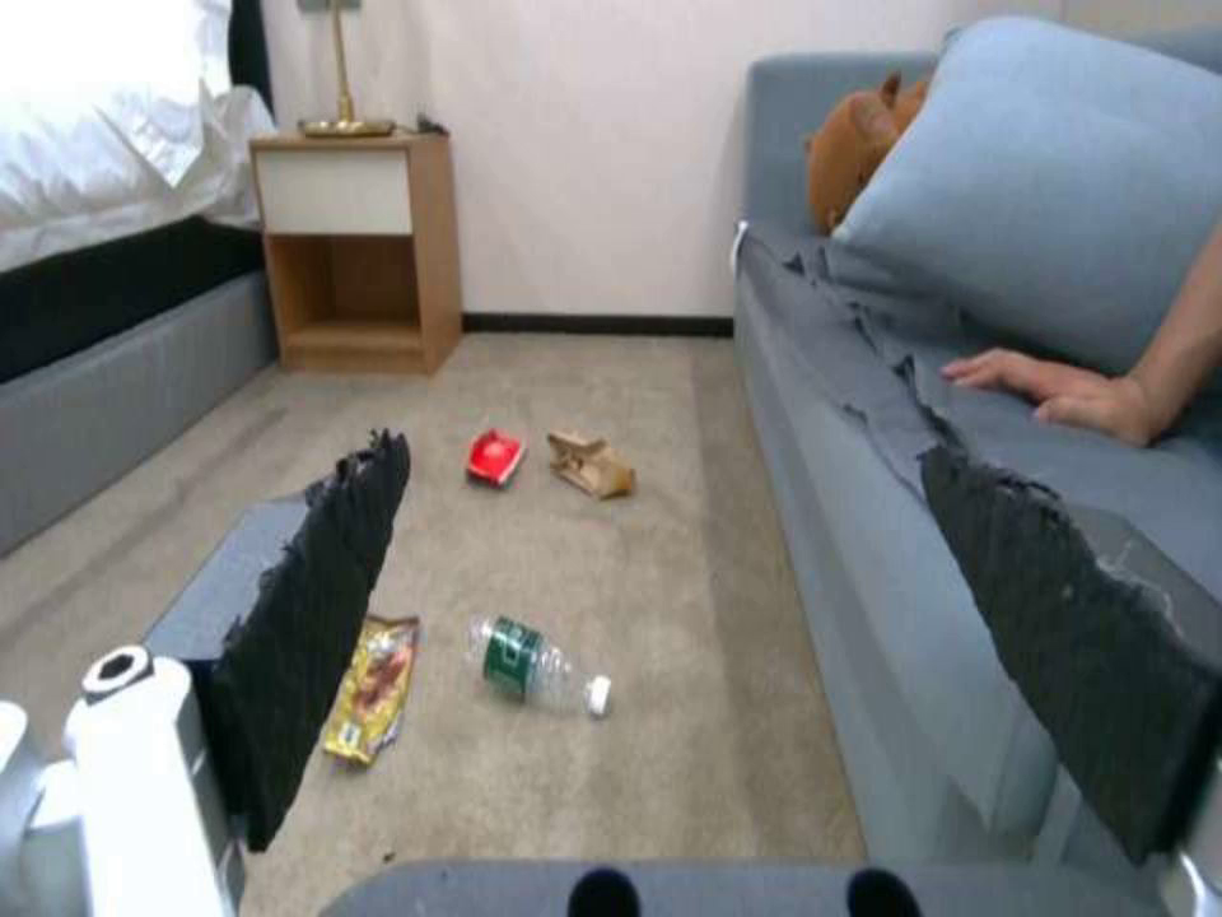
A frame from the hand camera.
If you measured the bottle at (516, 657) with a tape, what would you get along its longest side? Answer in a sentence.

It comes to about 6.9 in.

